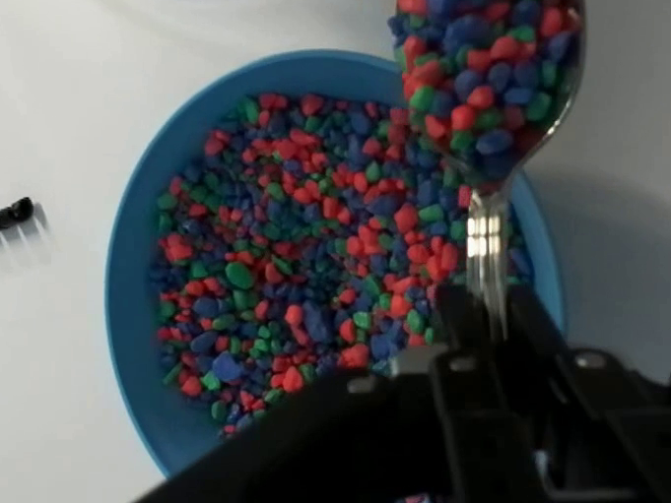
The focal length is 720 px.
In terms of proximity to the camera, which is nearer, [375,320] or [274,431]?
[274,431]

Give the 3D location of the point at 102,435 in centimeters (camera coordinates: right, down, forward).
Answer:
(-12.2, 9.7, 38.4)

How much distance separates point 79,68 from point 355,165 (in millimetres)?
194

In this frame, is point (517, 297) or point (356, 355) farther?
point (356, 355)

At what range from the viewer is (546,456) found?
131 mm

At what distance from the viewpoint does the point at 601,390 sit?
117mm

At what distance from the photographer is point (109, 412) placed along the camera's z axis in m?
0.380

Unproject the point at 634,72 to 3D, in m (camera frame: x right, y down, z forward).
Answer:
(0.106, -0.064, 0.253)

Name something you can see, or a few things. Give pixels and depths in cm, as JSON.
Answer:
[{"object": "blue bowl", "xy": [129, 263], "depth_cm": 28.6}, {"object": "metal spoon", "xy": [486, 233], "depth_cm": 15.9}]

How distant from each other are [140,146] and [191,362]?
0.124 m

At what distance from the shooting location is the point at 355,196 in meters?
0.258

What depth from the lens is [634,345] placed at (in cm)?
25.8

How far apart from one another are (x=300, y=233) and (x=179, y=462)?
0.099 meters

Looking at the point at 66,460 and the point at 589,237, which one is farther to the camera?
the point at 66,460

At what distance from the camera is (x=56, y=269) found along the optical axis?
391 mm

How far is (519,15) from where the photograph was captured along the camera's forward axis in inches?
5.72

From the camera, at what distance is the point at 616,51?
255 mm

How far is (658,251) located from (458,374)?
16.1cm
